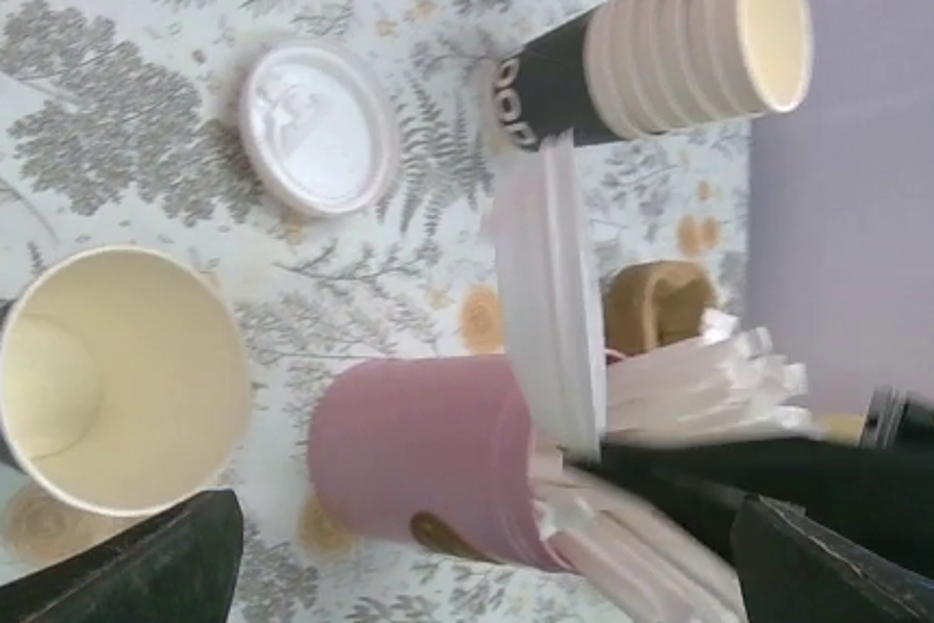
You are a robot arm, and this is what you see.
Operator: If a detector's box slid from the round white lid at 318,118 onto the dark paper cup at 539,85 by mistake, did it slide right or left?
Robot: Right.
Operator: Suppose the dark paper cup at 539,85 is dragged straight away from the round white lid at 318,118. Which way does it move in the camera's view, right or left?
Robot: Right.
